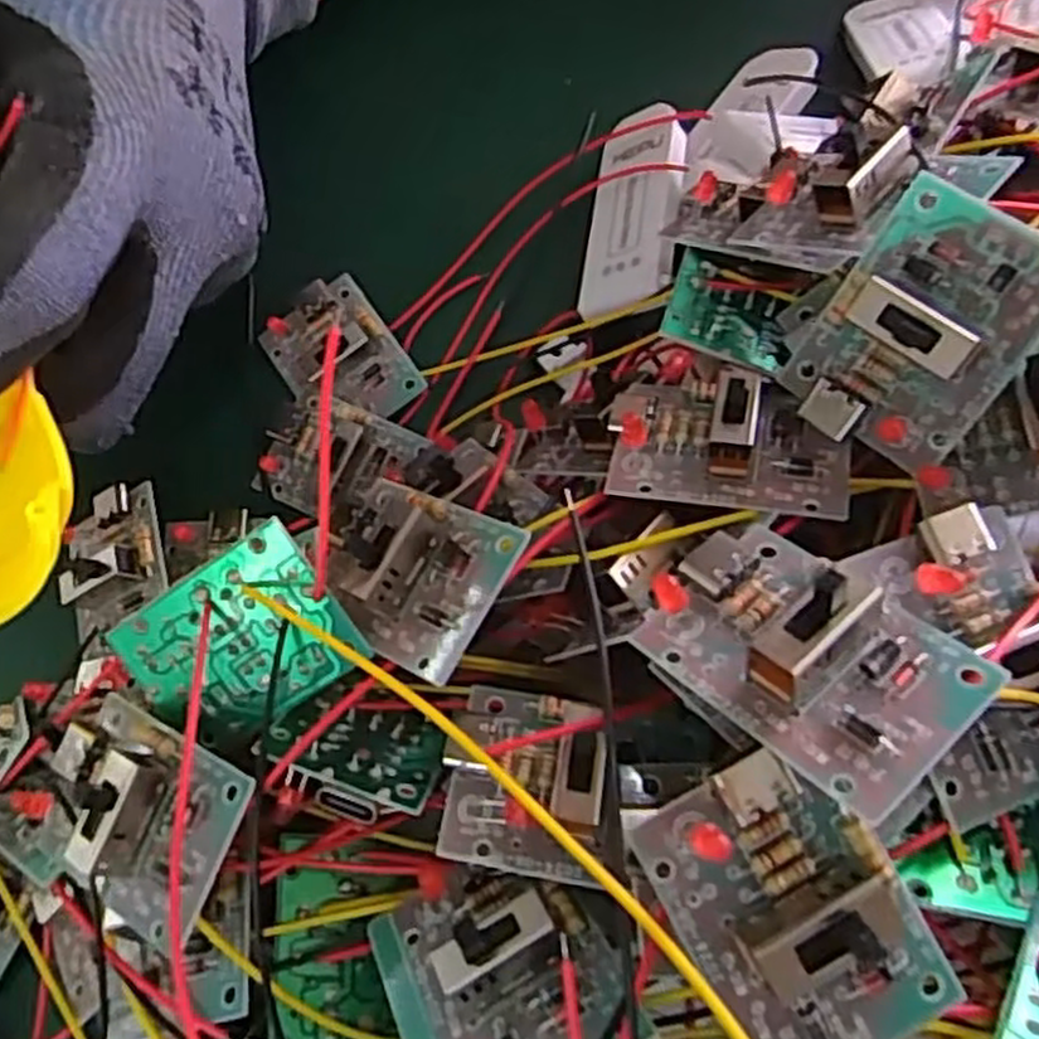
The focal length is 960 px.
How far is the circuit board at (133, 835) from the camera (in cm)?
14.0
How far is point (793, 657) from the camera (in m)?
0.107
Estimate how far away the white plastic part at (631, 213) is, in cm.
21.9
